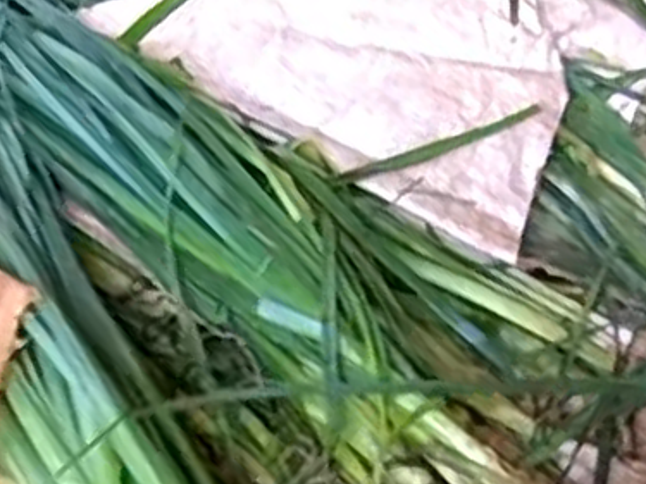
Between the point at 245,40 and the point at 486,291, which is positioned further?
the point at 245,40

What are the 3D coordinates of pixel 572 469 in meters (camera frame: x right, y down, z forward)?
(0.162, 0.148, 0.729)

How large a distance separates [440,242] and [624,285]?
0.473 ft

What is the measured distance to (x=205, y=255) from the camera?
71.1 centimetres

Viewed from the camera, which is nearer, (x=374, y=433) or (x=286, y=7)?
(x=374, y=433)

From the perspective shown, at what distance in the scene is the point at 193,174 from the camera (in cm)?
74.0

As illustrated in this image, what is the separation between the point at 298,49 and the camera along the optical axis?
2.806ft

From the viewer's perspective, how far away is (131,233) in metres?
0.738

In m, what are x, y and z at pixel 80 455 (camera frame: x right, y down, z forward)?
(-0.121, 0.106, 0.559)

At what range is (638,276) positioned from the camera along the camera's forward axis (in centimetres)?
80.7

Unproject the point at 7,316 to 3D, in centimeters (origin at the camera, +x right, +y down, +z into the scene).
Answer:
(-17.1, 4.0, 60.6)

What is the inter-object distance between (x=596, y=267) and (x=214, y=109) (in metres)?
0.299

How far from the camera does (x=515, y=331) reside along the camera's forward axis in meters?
0.771

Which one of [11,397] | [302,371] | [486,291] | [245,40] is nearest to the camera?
[11,397]

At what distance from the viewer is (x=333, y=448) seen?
65.3 centimetres

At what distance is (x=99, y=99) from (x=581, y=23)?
384mm

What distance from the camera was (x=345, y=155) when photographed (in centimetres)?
80.7

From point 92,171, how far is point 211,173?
0.293 ft

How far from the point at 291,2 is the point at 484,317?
11.66 inches

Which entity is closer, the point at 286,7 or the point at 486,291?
the point at 486,291

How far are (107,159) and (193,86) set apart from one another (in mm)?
96

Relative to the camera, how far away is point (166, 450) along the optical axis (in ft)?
1.839

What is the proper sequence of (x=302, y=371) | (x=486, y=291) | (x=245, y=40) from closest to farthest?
1. (x=302, y=371)
2. (x=486, y=291)
3. (x=245, y=40)
